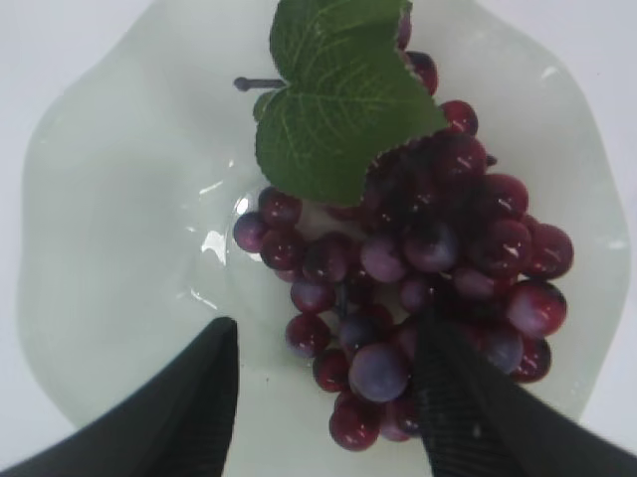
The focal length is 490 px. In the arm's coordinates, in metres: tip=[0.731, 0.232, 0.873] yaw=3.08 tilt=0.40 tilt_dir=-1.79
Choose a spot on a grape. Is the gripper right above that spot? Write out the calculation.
Grape: pixel (379, 375)
Spot straight below the gripper: (312, 305)
Gap right in the image ≈ 0.020 m
Gap up in the image ≈ -0.017 m
Image right, in the arm's axes = (cos(yaw), sin(yaw)) = (cos(3.08), sin(3.08)) = (-0.998, 0.062)
Image up, in the arm's axes = (-sin(yaw), cos(yaw)) = (-0.062, -0.998)
Move = gap right × image right + gap up × image up = 0.020 × (-0.998, 0.062) + (-0.017) × (-0.062, -0.998) = (-0.019, 0.018) m
New position = tip + move = (0.731, 0.232) + (-0.019, 0.018) = (0.712, 0.250) m
Length of the move = √((-0.019)² + 0.018²) = 0.026 m
Lined up (within 0.02 m)? 0.026 ≥ 0.02, so no
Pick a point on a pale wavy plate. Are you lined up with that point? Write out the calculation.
Pale wavy plate: pixel (140, 173)
Spot straight below the gripper: (312, 305)
Gap right in the image ≈ -0.070 m
Gap up in the image ≈ 0.053 m
Image right, in the arm's axes = (cos(yaw), sin(yaw)) = (cos(3.08), sin(3.08)) = (-0.998, 0.062)
Image up, in the arm's axes = (-sin(yaw), cos(yaw)) = (-0.062, -0.998)
Move = gap right × image right + gap up × image up = -0.070 × (-0.998, 0.062) + 0.053 × (-0.062, -0.998) = (0.067, -0.057) m
New position = tip + move = (0.731, 0.232) + (0.067, -0.057) = (0.798, 0.175) m
Length of the move = √(0.067² + (-0.057)²) = 0.088 m
Lined up (within 0.02 m)? 0.088 ≥ 0.02, so no
